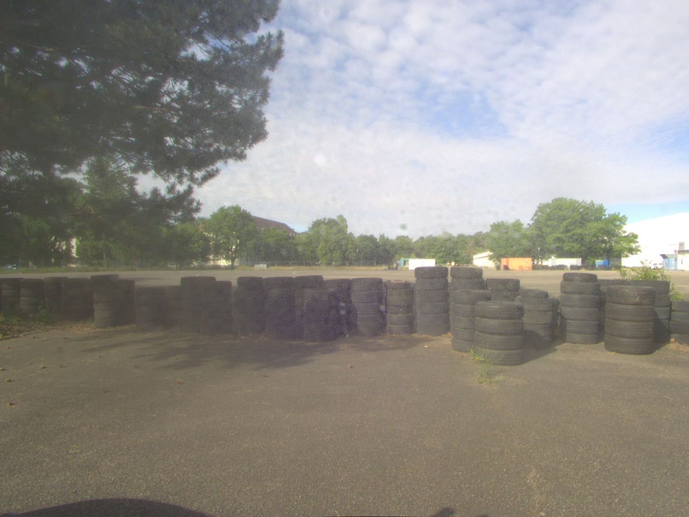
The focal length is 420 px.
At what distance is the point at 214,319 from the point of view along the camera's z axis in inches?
353

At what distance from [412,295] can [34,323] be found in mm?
8580

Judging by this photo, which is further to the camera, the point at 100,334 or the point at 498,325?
the point at 100,334

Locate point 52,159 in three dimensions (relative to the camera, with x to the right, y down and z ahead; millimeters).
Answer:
(-4191, -1361, 6371)

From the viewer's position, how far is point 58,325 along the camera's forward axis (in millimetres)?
10251

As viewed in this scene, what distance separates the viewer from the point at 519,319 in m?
5.73

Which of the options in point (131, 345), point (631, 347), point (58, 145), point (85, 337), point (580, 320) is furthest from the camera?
point (85, 337)

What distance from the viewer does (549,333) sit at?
6.78 meters

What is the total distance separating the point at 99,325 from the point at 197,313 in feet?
8.46

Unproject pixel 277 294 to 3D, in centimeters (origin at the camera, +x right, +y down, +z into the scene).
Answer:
(-137, 71, 876)

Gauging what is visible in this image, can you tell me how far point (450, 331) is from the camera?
835 cm

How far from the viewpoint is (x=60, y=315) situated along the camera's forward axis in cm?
1178

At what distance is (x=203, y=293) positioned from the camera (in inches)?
357

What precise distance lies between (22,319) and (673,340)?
1373 cm

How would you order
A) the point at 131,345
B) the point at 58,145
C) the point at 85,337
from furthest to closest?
the point at 85,337 > the point at 131,345 > the point at 58,145

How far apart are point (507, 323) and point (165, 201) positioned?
37.7 ft

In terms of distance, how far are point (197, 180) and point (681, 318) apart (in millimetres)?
11686

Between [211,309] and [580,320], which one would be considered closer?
[580,320]

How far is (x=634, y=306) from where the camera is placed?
6.31m

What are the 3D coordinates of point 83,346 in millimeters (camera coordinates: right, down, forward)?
(-4601, 1498, 7746)

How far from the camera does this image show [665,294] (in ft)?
23.9

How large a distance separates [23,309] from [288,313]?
7422mm

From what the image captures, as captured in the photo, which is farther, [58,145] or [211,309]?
[211,309]
